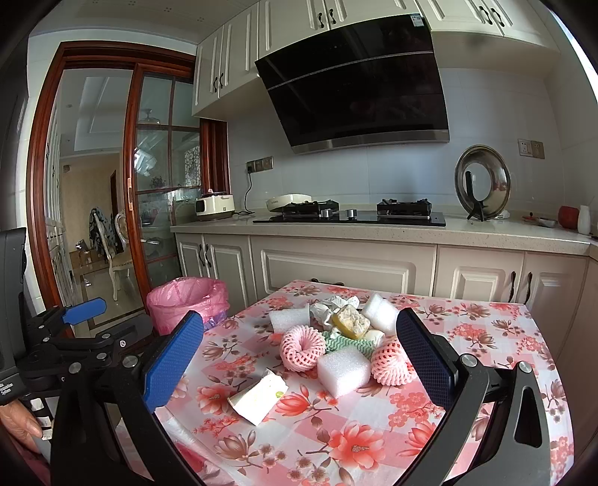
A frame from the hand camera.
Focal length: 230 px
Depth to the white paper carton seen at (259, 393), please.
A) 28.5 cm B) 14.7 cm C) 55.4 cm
A) 28.5 cm
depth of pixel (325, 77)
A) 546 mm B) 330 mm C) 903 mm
C) 903 mm
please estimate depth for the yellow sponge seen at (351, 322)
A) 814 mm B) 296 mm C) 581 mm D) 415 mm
D) 415 mm
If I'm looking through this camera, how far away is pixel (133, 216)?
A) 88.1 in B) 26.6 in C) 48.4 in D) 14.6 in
C) 48.4 in
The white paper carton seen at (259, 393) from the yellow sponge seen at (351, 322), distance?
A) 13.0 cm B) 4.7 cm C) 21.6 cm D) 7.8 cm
C) 21.6 cm
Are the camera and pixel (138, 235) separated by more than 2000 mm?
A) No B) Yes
A) No
